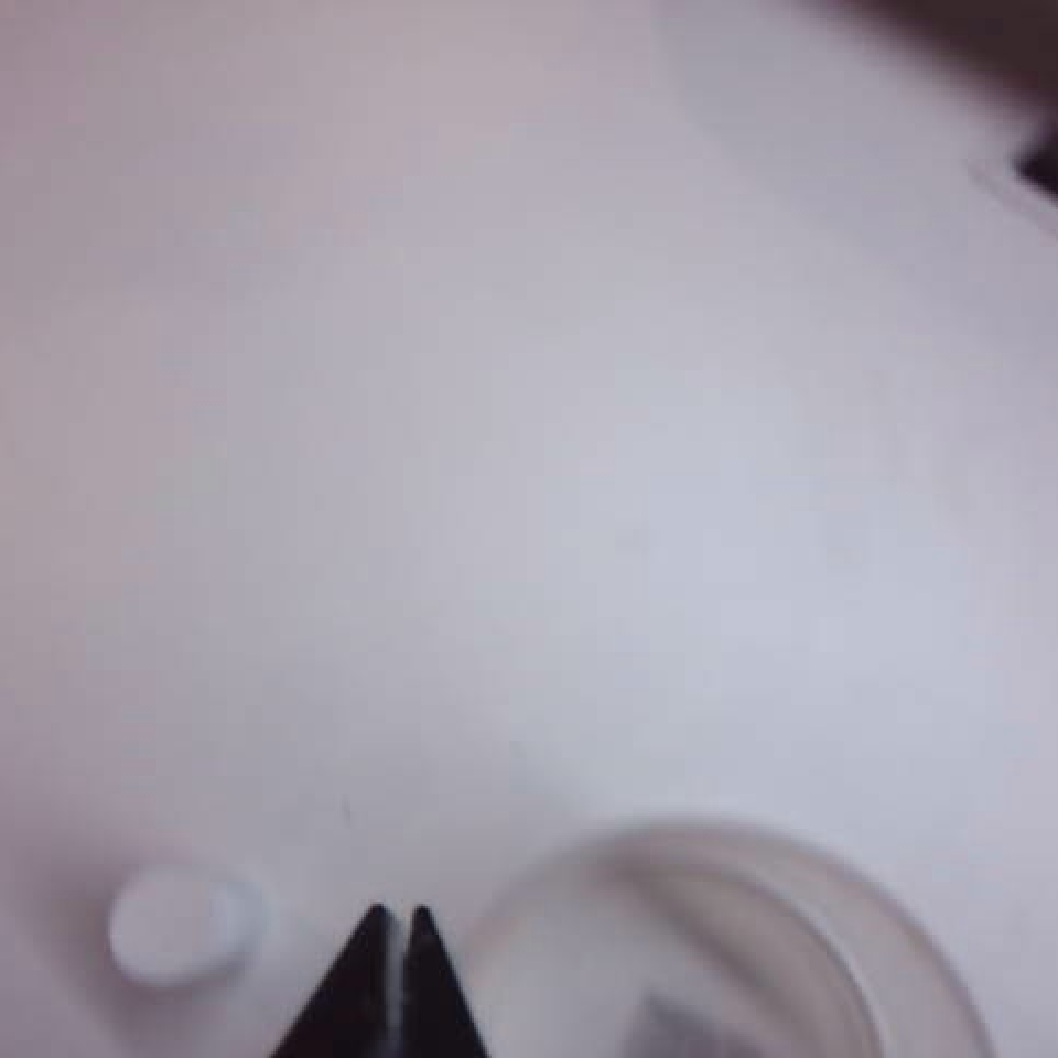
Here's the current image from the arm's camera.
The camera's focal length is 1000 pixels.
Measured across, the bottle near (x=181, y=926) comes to 2.1 inches.
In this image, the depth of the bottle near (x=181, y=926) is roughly 13.6 inches.
